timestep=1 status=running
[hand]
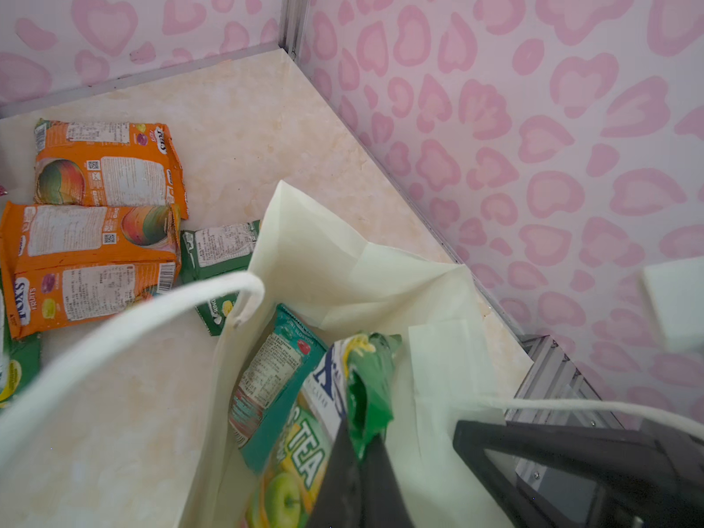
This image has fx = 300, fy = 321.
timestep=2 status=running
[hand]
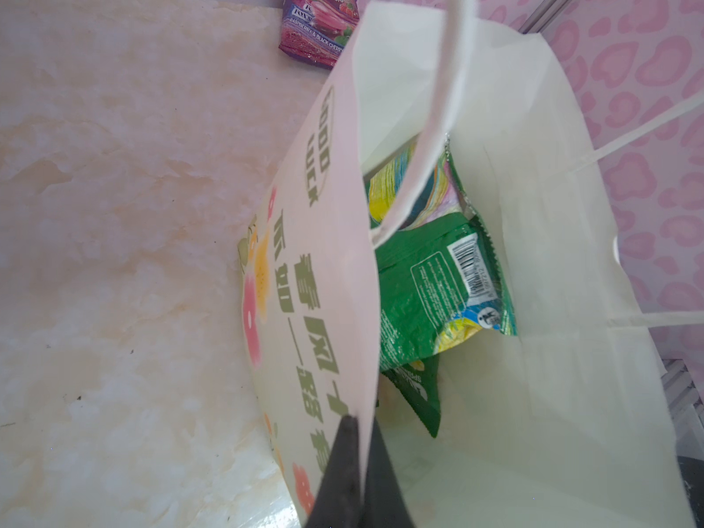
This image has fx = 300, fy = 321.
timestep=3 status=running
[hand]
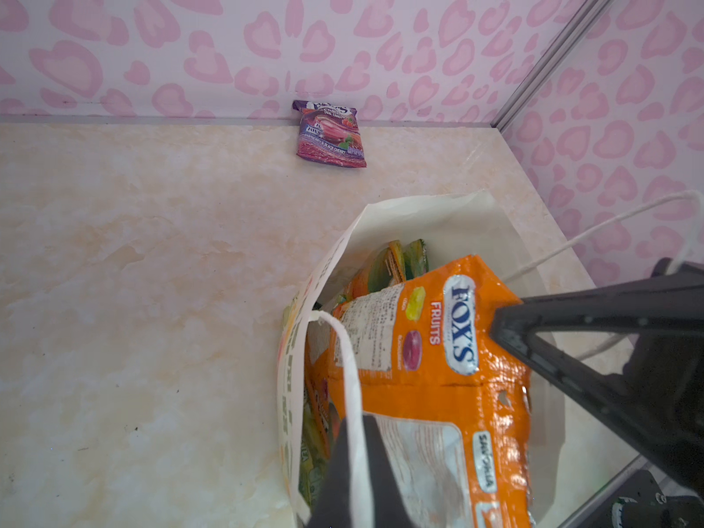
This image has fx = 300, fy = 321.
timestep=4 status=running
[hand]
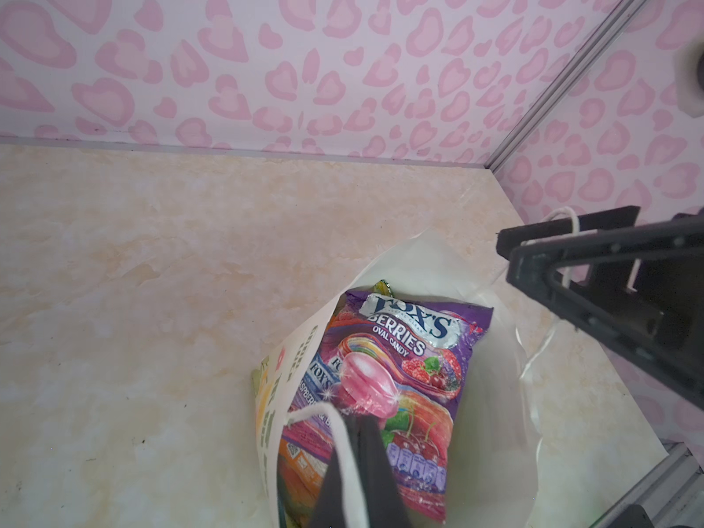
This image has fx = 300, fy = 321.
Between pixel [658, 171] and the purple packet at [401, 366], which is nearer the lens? Should be the purple packet at [401, 366].
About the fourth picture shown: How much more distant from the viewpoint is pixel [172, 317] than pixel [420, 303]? Estimated 13.4 cm.
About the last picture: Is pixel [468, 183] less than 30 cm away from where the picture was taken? no
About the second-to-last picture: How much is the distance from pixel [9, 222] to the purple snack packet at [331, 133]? Looks like 45.0 cm.
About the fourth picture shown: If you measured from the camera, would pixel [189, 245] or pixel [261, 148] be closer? I'd say pixel [189, 245].
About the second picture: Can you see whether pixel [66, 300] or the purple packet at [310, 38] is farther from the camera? Looks like the purple packet at [310, 38].
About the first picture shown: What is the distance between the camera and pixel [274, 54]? 55.0 cm from the camera.
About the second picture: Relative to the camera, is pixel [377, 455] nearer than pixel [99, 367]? yes
